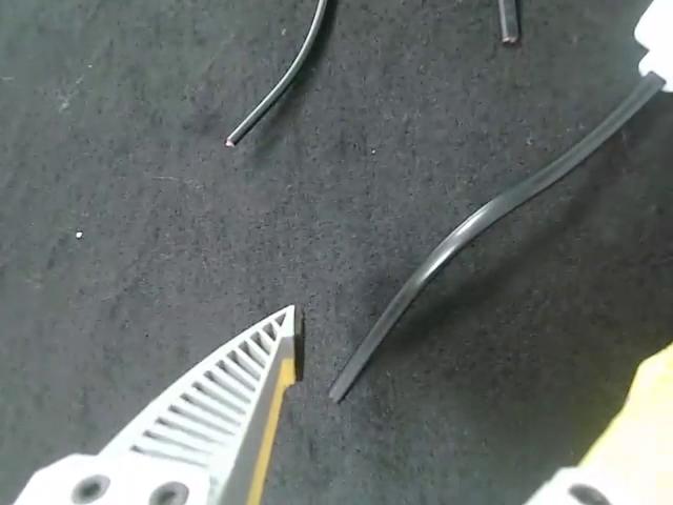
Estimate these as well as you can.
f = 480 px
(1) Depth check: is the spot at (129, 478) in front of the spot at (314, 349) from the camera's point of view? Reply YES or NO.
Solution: YES
